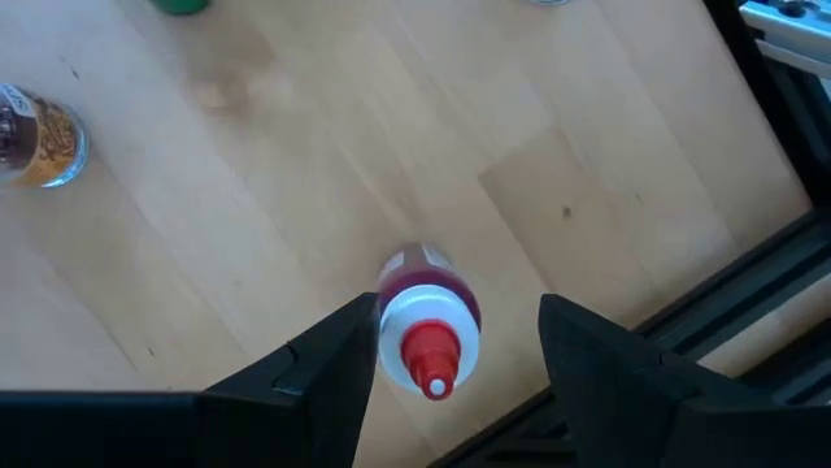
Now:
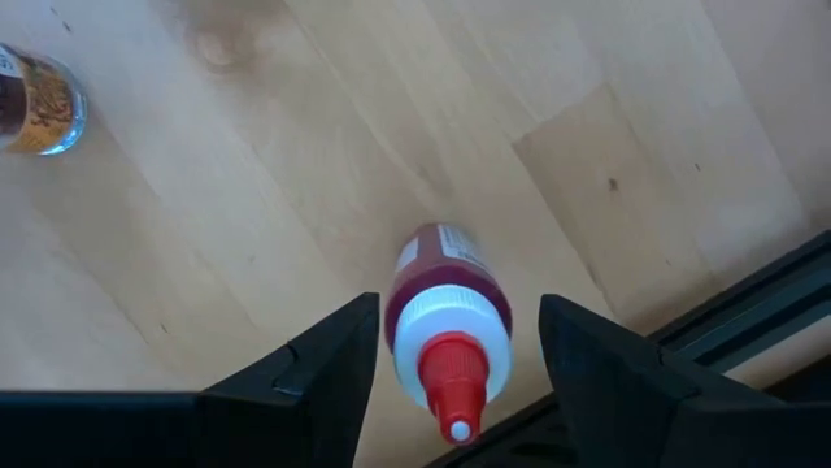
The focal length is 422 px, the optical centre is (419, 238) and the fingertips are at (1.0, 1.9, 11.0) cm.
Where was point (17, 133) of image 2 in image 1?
[25, 167]
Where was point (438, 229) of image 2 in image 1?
[421, 244]
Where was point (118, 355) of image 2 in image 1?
[105, 381]
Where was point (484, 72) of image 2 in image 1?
[451, 115]
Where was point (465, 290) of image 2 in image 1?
[442, 290]
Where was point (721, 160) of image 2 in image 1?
[657, 191]
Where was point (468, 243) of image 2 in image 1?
[443, 259]
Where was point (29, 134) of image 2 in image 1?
[35, 168]
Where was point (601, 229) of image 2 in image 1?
[558, 250]
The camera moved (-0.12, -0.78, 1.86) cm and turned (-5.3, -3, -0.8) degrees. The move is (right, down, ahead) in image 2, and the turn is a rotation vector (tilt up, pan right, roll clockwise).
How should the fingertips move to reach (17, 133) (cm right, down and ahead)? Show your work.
Same point in image 1: (25, 167)
Lens distortion: small
Corrected for the turn = (25, 167) rotated by (5.3, 3, 0.8) degrees = (58, 125)
Shift in x = 58 - 17 = 41 px
Pixels from centre = 58 - 419 = -361 px
Depth = (focal length * move right - pixels from centre * move ahead) / shift = (422 * (-0.12) - (-361) * 1.86) / 41 = (-50.64 - (-671.46)) / 41 = 620.82 / 41 = 15.1 cm
Right of the camera ~ -14.6 cm
Down from the camera ~ -3.8 cm
Offset = (right, down, depth) - fingertips = (-14.6, -3.8, 15.1) - (1.0, 1.9, 11.0) = (-15.6, -5.7, 4.1) cm
Between the fingers? no
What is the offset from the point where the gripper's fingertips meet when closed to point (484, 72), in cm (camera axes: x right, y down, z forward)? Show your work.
Same point in image 1: (451, 115)
Lens distortion: small
Corrected for the turn = (451, 115) rotated by (5.3, 3, 0.8) degrees = (477, 71)
Shift in x = 477 - 484 = -7 px, too small to triangulate
Estimated depth ~ 17.4 cm
Right of the camera = (x - centre x) * depth / focal length = (484 - 419) * 17.4 / 422 = 2.7 cm
Down from the camera = (y - centre y) * depth / focal length = (72 - 238) * 17.4 / 422 = -6.8 cm
Offset = (right, down, depth) - fingertips = (2.7, -6.8, 17.4) - (1.0, 1.9, 11.0) = (1.7, -8.7, 6.4) cm
Between the fingers? no
